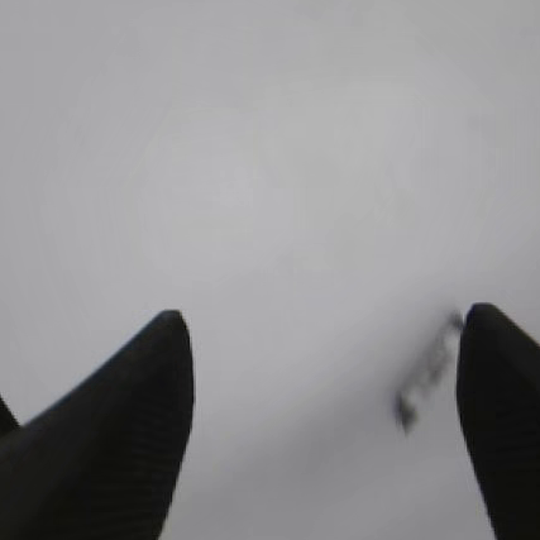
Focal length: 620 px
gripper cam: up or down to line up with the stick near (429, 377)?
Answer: Down
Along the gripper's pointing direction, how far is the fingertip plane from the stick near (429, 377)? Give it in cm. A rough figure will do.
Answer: 15cm
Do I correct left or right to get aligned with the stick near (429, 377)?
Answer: Right
